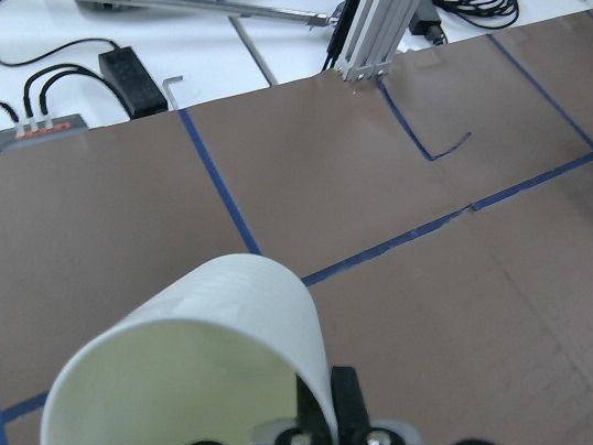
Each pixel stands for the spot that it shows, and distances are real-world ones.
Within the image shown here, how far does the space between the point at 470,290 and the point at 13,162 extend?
0.480 m

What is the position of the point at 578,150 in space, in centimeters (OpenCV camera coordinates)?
(38.5, -9.9, 69.9)

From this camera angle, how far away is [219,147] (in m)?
0.554

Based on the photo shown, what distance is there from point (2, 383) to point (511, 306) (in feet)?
1.587

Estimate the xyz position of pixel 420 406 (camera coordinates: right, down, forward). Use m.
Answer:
(0.114, 0.170, 0.475)

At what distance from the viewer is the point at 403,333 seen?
19.70 inches

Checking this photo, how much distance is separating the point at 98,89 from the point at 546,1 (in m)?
0.941

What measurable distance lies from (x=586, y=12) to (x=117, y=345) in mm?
995

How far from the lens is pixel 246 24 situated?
852mm

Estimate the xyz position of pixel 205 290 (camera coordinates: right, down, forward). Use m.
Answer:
(-0.027, 0.020, 0.152)

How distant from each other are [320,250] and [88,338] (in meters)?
0.230

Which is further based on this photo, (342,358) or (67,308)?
(342,358)

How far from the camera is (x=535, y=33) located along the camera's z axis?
809mm

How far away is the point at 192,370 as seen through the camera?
20.4 cm

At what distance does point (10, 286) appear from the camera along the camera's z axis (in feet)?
1.418

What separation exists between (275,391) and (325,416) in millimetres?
80

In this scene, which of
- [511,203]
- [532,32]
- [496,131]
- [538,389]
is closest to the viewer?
[538,389]

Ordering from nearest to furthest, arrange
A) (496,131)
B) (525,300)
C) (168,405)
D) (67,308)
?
(168,405), (67,308), (525,300), (496,131)

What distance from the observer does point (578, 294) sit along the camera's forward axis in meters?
0.576

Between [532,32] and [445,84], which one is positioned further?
[532,32]

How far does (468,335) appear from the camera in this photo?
20.44 inches

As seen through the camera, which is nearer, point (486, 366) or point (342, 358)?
point (342, 358)

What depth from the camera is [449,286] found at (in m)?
0.541
